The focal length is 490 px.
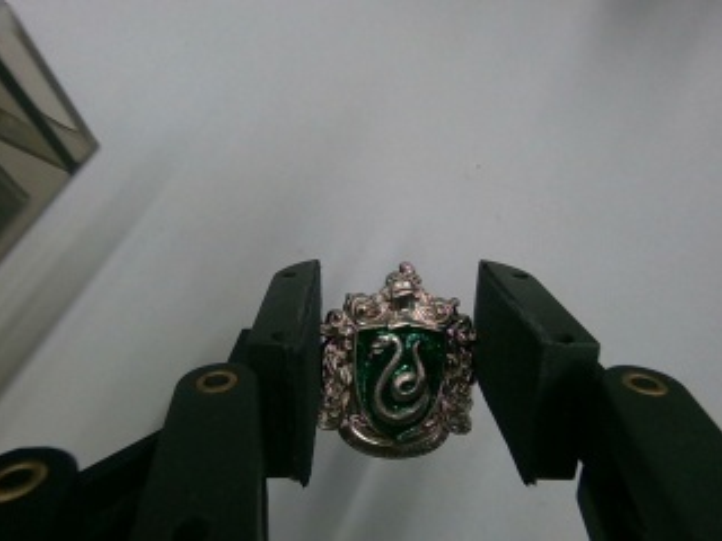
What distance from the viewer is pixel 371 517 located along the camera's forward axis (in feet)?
0.437

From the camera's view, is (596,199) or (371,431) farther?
(596,199)

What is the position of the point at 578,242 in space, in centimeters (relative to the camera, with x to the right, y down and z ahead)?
(7.7, -1.0, 17.3)

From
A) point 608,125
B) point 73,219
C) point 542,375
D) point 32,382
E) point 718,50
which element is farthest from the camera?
point 718,50

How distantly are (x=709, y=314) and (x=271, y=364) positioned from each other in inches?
6.31

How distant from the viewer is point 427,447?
3.44 inches

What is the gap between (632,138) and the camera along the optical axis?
19.4cm

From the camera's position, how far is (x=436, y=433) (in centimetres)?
8.7

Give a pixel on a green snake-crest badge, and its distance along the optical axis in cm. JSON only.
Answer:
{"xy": [398, 375], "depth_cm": 8.5}

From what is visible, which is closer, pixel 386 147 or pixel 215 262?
pixel 215 262

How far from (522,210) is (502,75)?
65 mm

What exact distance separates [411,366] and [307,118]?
0.428 ft

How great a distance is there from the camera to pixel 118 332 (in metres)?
0.150

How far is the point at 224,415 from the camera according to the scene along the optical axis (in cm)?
6.2

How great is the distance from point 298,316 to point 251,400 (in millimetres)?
19

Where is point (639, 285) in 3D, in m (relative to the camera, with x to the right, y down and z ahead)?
(0.095, 0.005, 0.168)

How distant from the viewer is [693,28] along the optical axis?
223 millimetres

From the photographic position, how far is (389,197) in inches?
6.91
